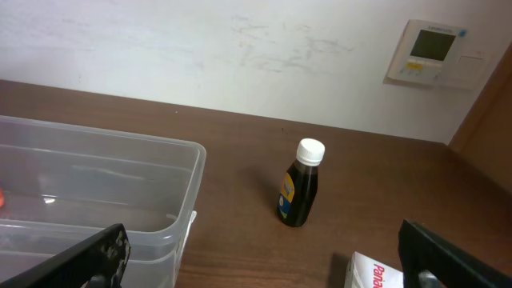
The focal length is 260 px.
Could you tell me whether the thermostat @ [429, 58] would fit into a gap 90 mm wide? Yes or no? no
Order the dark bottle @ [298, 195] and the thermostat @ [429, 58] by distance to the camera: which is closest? The dark bottle is nearer.
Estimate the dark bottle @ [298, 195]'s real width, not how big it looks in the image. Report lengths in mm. About 40 mm across.
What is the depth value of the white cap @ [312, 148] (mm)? I'd estimate 294 mm.
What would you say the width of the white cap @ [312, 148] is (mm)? Just about 29 mm.
